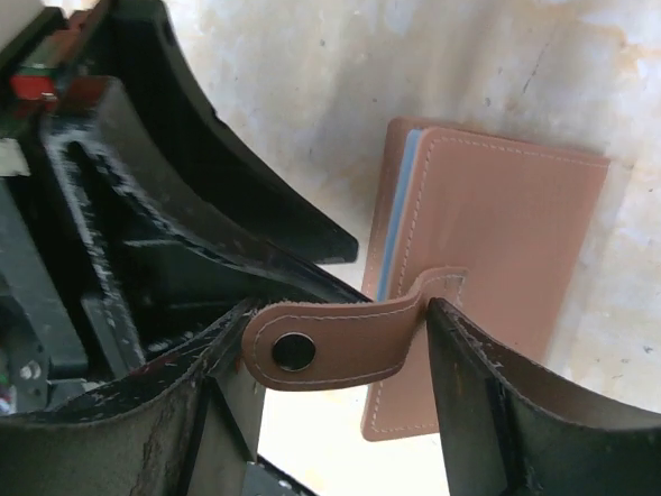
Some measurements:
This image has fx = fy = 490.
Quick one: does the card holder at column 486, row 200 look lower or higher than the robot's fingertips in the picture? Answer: higher
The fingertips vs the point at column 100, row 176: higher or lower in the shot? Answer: lower
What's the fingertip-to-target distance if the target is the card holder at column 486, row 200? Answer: 5.2 cm
